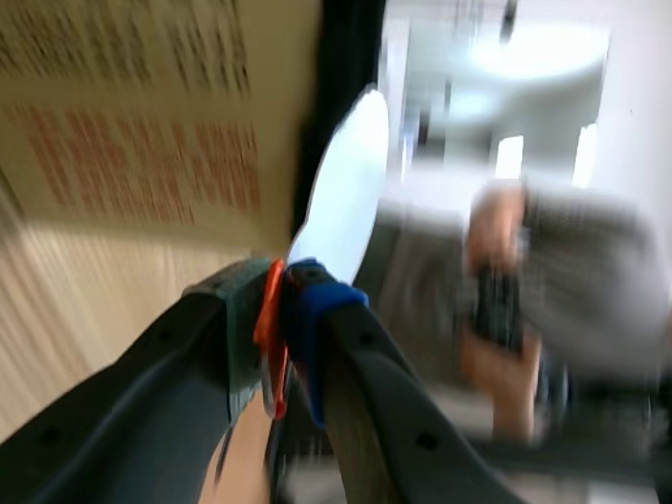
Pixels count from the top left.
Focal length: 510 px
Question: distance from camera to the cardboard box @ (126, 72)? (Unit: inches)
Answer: 5.0 in.

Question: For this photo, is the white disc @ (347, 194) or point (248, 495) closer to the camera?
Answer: The white disc @ (347, 194).

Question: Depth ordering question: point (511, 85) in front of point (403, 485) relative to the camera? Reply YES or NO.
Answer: NO.

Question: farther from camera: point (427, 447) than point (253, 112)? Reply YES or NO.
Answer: NO.

